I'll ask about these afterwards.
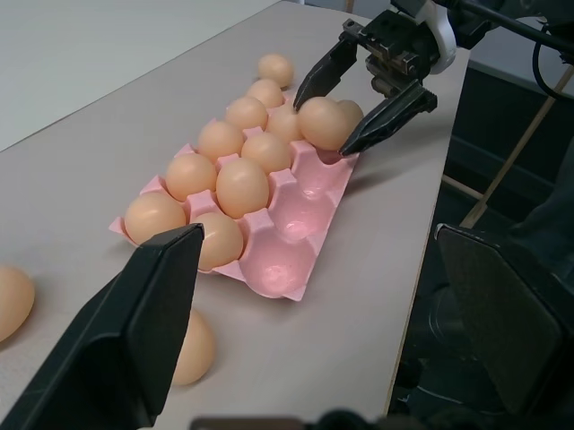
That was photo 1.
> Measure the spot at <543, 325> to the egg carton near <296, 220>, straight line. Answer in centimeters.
21.5
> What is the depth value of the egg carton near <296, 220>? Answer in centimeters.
27.3
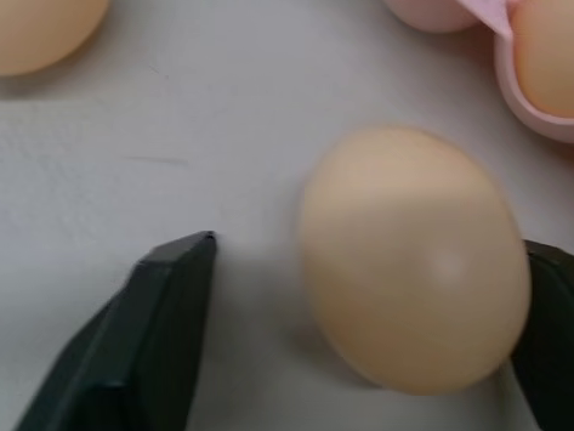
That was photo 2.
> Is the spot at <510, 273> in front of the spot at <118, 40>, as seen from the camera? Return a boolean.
true
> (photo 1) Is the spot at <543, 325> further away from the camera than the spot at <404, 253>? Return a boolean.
false
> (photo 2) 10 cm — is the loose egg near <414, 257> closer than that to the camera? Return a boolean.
true
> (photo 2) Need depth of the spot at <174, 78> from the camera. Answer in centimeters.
12.0
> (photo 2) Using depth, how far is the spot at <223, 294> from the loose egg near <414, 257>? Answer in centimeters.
4.4
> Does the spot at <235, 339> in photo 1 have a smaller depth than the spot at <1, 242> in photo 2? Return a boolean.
false
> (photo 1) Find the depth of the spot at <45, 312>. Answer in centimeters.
21.4
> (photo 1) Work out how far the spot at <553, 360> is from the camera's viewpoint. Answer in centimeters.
6.0
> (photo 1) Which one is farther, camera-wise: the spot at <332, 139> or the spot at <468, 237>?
spot at <332, 139>
